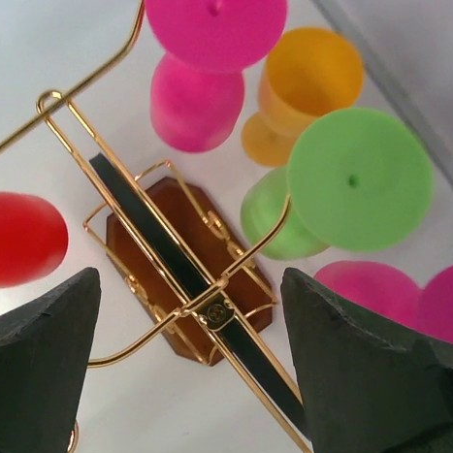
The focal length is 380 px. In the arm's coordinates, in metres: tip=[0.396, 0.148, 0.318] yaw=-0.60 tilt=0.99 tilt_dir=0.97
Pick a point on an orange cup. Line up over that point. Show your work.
Orange cup: pixel (313, 70)
Going straight down, the gripper lands at: (190, 274)
Error right in the image ≈ 0.111 m
Error up in the image ≈ 0.178 m
Image right, in the arm's axes = (cos(yaw), sin(yaw)) = (cos(-0.60), sin(-0.60)) = (0.825, -0.565)
Image up, in the arm's axes = (-sin(yaw), cos(yaw)) = (0.565, 0.825)
Move = error right · image right + error up · image up = 0.111 · (0.825, -0.565) + 0.178 · (0.565, 0.825) = (0.192, 0.084) m
Target = tip + move = (0.396, 0.148) + (0.192, 0.084) = (0.588, 0.232) m
Length of the move = √(0.192² + 0.084²) = 0.210 m
Already lined up (within 0.02 m)? 0.210 ≥ 0.02, so no
